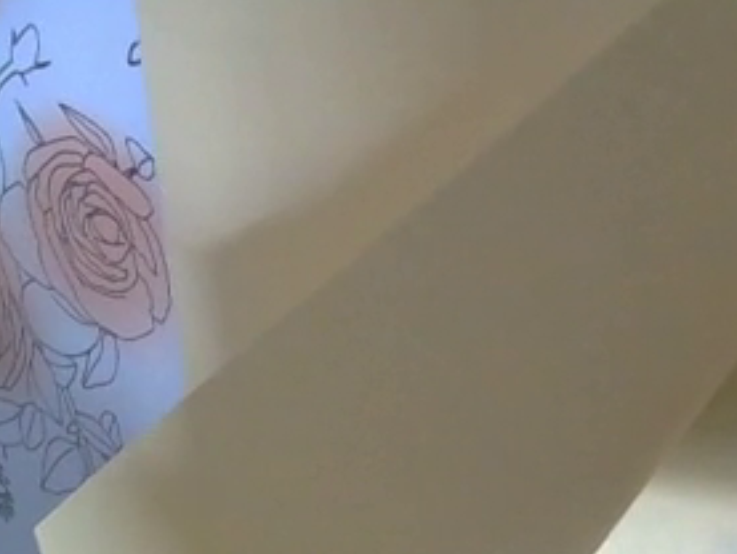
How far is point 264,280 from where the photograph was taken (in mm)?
110

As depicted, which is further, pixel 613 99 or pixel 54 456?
pixel 54 456

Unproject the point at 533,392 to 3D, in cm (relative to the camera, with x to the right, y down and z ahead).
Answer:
(1.3, 0.9, 7.9)

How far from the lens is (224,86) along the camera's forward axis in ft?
0.34

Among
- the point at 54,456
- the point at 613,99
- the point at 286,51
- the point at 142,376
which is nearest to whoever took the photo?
the point at 613,99

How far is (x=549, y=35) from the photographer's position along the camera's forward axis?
0.251 ft

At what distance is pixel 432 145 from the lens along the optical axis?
0.289ft

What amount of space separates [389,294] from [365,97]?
2.0 cm

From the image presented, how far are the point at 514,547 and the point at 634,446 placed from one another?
0.02m

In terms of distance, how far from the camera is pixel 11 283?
0.15 m

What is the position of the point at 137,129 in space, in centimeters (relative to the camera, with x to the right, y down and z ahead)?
(-2.5, -1.6, 11.5)

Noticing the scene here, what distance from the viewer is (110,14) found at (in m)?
0.11

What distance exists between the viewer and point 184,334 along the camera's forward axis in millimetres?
125

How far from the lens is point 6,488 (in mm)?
177

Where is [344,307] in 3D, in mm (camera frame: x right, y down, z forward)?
(-2, 2, 83)

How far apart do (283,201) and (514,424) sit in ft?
0.12

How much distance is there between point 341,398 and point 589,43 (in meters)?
0.04

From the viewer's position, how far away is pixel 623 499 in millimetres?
83

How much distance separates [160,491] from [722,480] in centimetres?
5.2

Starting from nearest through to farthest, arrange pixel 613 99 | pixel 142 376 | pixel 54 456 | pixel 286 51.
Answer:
pixel 613 99 < pixel 286 51 < pixel 142 376 < pixel 54 456

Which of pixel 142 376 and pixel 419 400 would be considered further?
pixel 142 376
